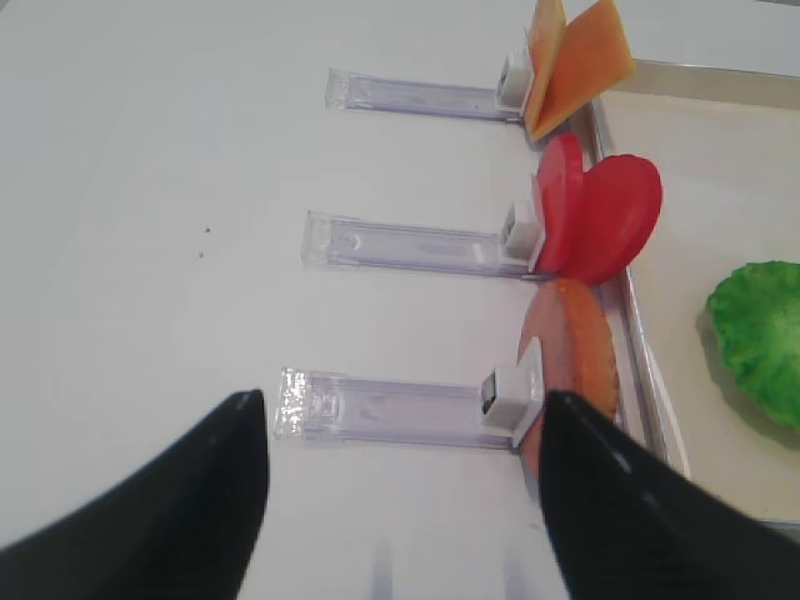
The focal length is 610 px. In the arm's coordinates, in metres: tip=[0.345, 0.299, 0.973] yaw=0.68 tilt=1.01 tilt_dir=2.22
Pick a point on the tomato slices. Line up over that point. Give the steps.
Tomato slices: pixel (599, 219)
Going straight down, the gripper lands at: (380, 591)
Gap right in the picture ≈ 0.122 m
Gap up in the picture ≈ 0.182 m
Picture right, in the arm's axes = (cos(yaw), sin(yaw)) = (cos(0.68), sin(0.68)) = (0.778, 0.629)
Picture up, in the arm's axes = (-sin(yaw), cos(yaw)) = (-0.629, 0.778)
Move = gap right × picture right + gap up × picture up = 0.122 × (0.778, 0.629) + 0.182 × (-0.629, 0.778) = (-0.020, 0.218) m
Target = tip + move = (0.345, 0.299) + (-0.020, 0.218) = (0.325, 0.517) m
Distance to move = √((-0.020)² + 0.218²) = 0.219 m
Lined up before moving (within 0.02 m)? 0.219 ≥ 0.02, so no
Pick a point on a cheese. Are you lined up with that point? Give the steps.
Cheese: pixel (573, 56)
Going straight down, the gripper lands at: (380, 591)
Gap right in the picture ≈ 0.136 m
Gap up in the picture ≈ 0.341 m
Picture right, in the arm's axes = (cos(yaw), sin(yaw)) = (cos(0.68), sin(0.68)) = (0.778, 0.629)
Picture up, in the arm's axes = (-sin(yaw), cos(yaw)) = (-0.629, 0.778)
Move = gap right × picture right + gap up × picture up = 0.136 × (0.778, 0.629) + 0.341 × (-0.629, 0.778) = (-0.109, 0.351) m
Target = tip + move = (0.345, 0.299) + (-0.109, 0.351) = (0.236, 0.650) m
Distance to move = √((-0.109)² + 0.351²) = 0.368 m
Lined up (within 0.02 m)? 0.368 ≥ 0.02, so no
